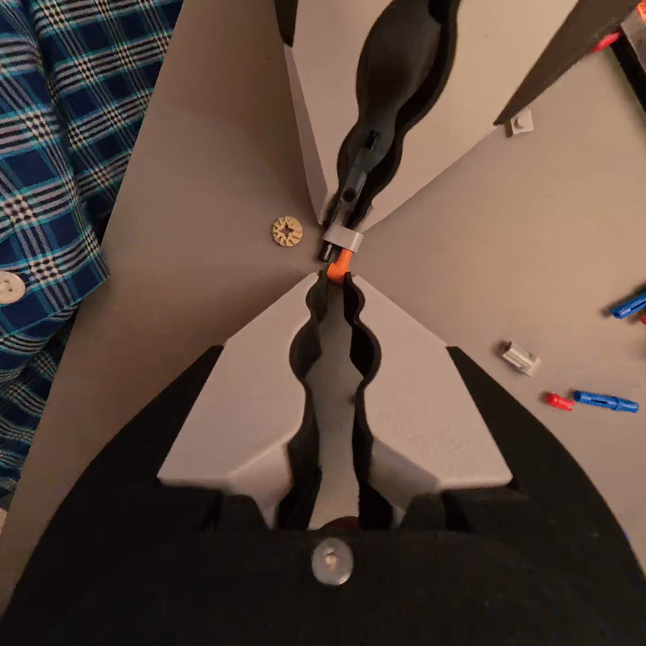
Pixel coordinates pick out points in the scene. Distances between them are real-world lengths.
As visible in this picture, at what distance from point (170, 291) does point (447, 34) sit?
0.138 m

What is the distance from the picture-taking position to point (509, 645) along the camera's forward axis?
0.140 feet

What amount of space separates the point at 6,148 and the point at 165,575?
132 mm

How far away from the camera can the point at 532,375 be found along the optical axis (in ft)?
0.501

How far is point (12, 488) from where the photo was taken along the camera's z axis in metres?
0.236

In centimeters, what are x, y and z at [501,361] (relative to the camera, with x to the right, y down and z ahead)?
(7.7, 1.6, 15.4)

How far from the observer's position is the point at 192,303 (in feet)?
0.536

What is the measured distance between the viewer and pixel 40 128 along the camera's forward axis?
121mm

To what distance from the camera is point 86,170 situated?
180mm

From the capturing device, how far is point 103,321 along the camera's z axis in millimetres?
168

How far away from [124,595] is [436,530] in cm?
4.4

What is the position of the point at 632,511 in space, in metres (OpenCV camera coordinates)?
(0.136, 0.082, 0.156)

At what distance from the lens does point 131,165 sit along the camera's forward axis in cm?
15.8

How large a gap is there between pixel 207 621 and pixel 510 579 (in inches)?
1.53

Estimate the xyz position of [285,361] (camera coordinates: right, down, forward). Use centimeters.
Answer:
(-0.9, 0.9, 9.0)

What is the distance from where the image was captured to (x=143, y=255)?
16.3cm
